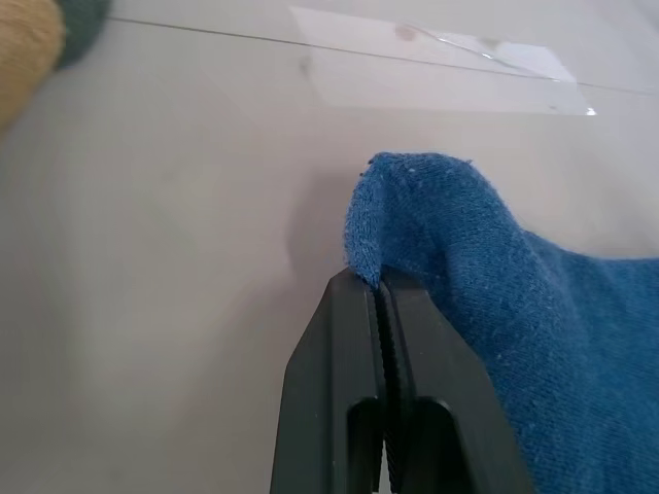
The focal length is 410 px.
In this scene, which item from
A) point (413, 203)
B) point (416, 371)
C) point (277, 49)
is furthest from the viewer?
point (277, 49)

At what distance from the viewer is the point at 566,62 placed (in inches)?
10.50

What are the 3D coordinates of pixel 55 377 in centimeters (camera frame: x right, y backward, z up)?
(-5.5, -8.0, -2.6)

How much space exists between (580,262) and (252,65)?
0.456 feet

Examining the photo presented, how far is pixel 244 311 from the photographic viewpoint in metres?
0.10

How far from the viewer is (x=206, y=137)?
125 mm

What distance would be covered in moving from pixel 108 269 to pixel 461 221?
88mm

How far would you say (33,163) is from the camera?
10.1 cm

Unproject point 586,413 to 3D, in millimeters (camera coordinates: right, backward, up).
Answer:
(59, -93, -39)

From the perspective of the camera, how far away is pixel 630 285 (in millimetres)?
139

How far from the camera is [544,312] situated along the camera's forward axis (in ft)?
0.31

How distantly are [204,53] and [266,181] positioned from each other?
0.06m

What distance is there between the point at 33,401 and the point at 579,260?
0.16 m

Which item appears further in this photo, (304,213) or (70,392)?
(304,213)

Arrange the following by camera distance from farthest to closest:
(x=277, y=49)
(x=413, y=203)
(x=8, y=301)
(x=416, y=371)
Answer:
1. (x=277, y=49)
2. (x=413, y=203)
3. (x=8, y=301)
4. (x=416, y=371)

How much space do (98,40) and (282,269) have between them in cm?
9.9

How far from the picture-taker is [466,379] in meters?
0.06

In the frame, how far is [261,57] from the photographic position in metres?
0.16

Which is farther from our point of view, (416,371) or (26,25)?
(26,25)

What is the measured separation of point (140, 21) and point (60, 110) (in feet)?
0.18

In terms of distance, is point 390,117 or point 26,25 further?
point 390,117

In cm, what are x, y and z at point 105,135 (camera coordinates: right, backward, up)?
(-6.4, -11.3, 3.2)

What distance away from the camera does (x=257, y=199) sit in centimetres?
11.8
